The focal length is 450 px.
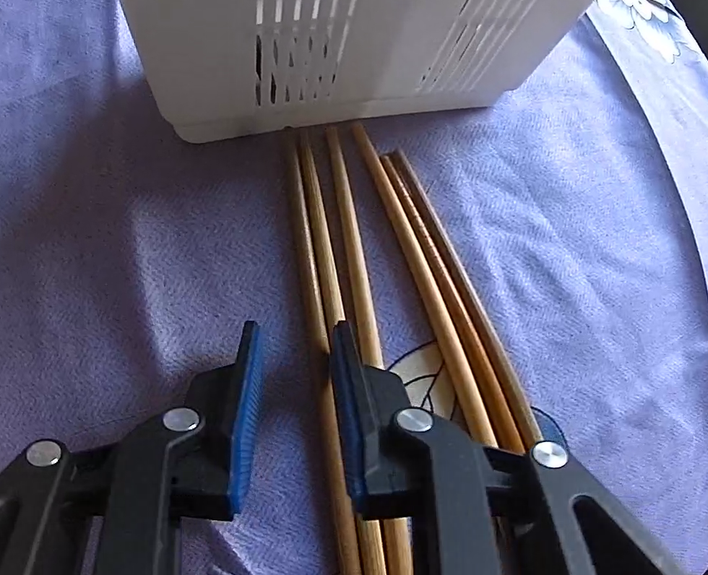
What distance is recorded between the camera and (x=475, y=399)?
0.461 ft

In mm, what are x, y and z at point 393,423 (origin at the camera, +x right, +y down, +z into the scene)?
(8, 26, 84)

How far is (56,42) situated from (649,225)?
28.2 cm

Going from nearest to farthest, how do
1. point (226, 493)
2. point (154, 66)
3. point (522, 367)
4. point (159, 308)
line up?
point (226, 493) → point (154, 66) → point (159, 308) → point (522, 367)

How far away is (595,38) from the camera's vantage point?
0.20 meters

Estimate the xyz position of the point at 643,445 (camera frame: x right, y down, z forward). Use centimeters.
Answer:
(13.0, 7.4, 15.8)

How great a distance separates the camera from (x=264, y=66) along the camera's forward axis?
105mm

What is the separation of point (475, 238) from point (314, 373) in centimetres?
7.4

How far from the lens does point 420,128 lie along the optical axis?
15.9 centimetres

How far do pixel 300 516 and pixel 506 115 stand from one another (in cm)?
17.0

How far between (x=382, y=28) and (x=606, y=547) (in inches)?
4.83

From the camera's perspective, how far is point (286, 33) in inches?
3.68

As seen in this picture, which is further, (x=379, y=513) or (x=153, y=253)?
(x=153, y=253)

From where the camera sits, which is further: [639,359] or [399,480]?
[639,359]

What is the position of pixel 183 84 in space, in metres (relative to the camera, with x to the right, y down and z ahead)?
(-0.045, -0.054, 0.103)

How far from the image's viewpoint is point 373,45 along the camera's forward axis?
0.11 m

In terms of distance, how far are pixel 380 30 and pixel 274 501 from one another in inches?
5.48

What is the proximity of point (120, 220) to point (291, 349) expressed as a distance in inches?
2.77

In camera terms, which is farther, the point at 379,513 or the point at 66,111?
the point at 66,111

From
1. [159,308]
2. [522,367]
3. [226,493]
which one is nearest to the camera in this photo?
[226,493]

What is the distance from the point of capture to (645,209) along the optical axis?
17.9 cm

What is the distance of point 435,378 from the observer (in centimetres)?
14.4

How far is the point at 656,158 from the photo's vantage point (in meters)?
0.19
